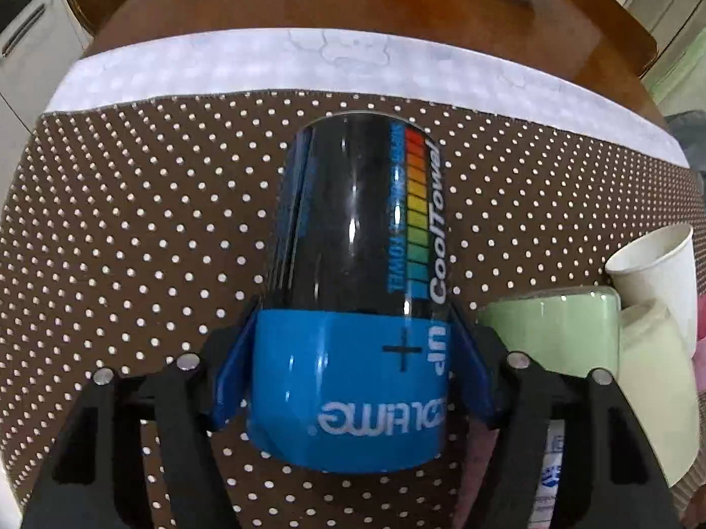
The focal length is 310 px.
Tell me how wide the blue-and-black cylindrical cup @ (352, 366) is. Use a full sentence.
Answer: The real width of the blue-and-black cylindrical cup @ (352, 366) is roughly 53 millimeters.
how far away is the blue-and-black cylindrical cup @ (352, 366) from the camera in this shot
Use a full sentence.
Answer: Looking through the camera, the blue-and-black cylindrical cup @ (352, 366) is about 69 millimeters away.
